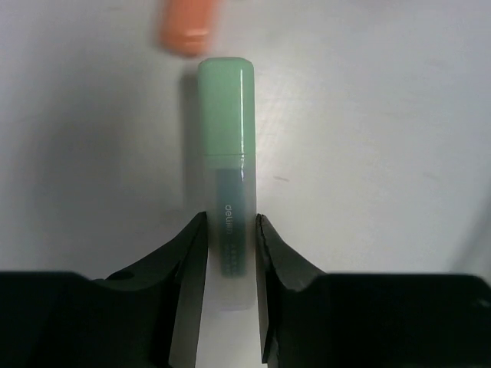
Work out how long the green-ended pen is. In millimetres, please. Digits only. 114
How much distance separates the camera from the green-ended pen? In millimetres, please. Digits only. 121
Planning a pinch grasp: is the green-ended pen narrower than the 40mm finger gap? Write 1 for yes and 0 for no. 1
